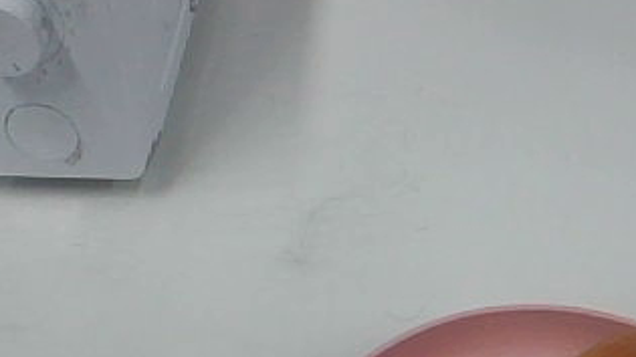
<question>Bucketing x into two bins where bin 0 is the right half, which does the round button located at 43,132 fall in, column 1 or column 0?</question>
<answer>column 1</answer>
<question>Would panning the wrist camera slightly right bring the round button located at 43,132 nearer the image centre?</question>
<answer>no</answer>
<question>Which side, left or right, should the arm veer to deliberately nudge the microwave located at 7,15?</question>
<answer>left</answer>
